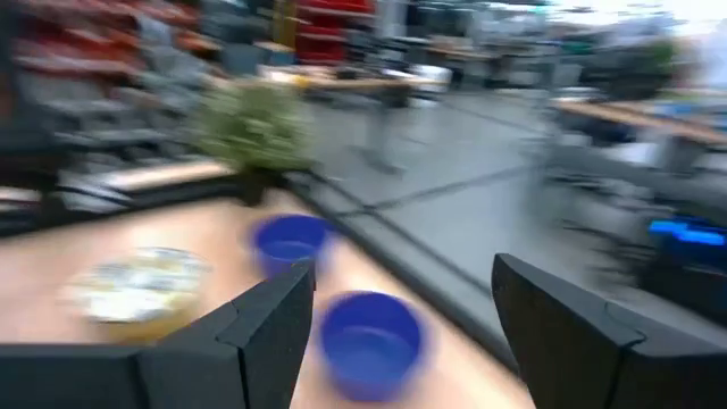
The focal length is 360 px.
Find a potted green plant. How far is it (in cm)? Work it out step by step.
Location: (253, 135)
Edge pixels: (223, 87), (286, 170)
Span in the image = sqrt((286 - 223)^2 + (170 - 87)^2) = 104 px
Actual span: about 16.1 cm
Distance from the camera = focal length * actual span / span in the image = 360 * 16.1 / 104 = 55.7 cm
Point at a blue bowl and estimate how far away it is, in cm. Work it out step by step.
Location: (291, 236)
Edge pixels: (255, 249), (326, 239)
Span in the image = sqrt((326 - 255)^2 + (249 - 239)^2) = 72 px
Actual span: about 10.3 cm
Distance from the camera = focal length * actual span / span in the image = 360 * 10.3 / 72 = 51.5 cm
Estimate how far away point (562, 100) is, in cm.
237.2
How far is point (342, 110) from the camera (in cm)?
500.1
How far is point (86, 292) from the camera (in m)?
0.377
